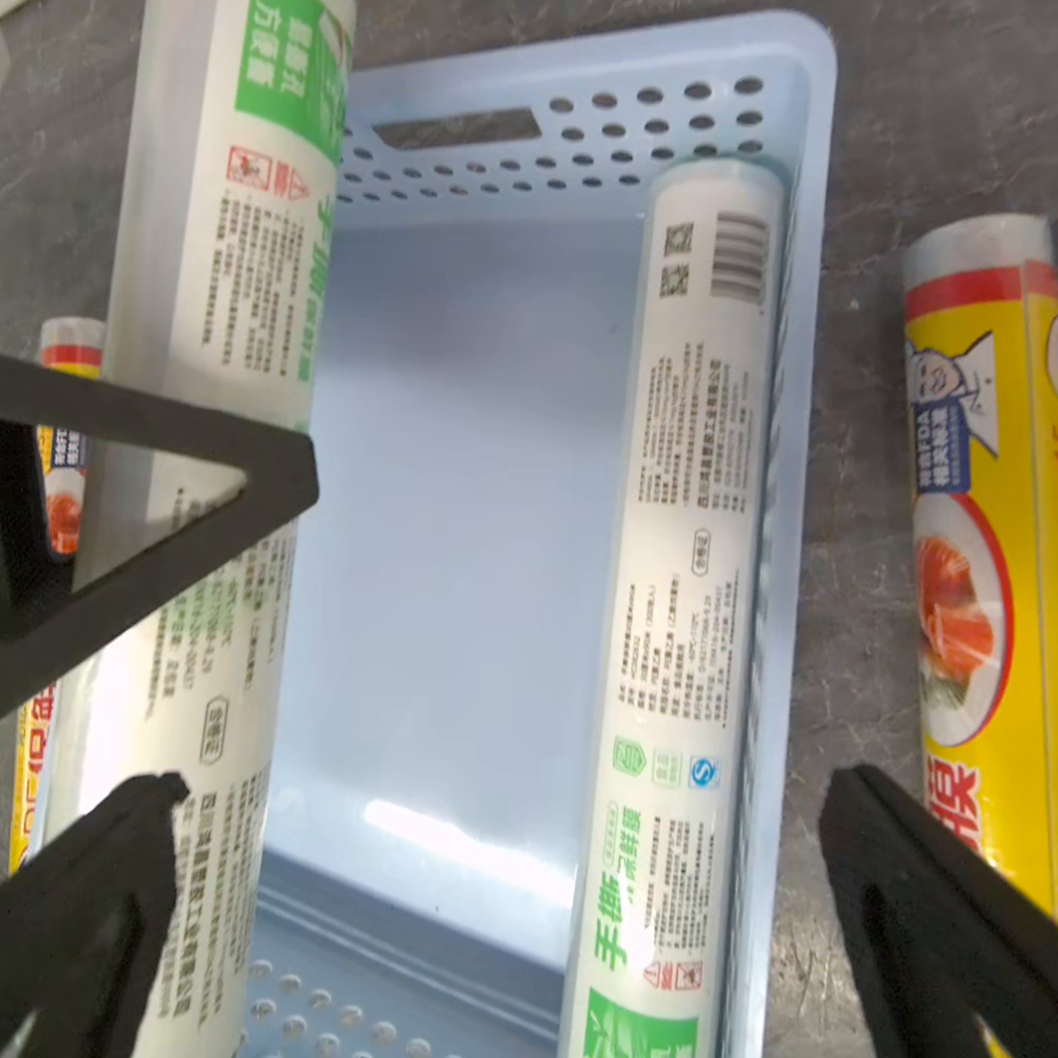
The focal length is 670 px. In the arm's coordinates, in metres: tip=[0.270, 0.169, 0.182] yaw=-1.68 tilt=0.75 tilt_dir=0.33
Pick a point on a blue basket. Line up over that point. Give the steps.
Blue basket: pixel (479, 317)
Where the gripper would land: (647, 701)
Offset right in the image ≈ -0.076 m
Offset up in the image ≈ 0.146 m
Image right, in the arm's axes = (cos(yaw), sin(yaw)) = (cos(-1.68), sin(-1.68)) = (-0.109, -0.994)
Image up, in the arm's axes = (-sin(yaw), cos(yaw)) = (0.994, -0.109)
Move = offset right × image right + offset up × image up = -0.076 × (-0.109, -0.994) + 0.146 × (0.994, -0.109) = (0.153, 0.060) m
Target = tip + move = (0.270, 0.169) + (0.153, 0.060) = (0.423, 0.229) m
Length of the move = √(0.153² + 0.060²) = 0.164 m
Already lined up (within 0.02 m)? 0.164 ≥ 0.02, so no
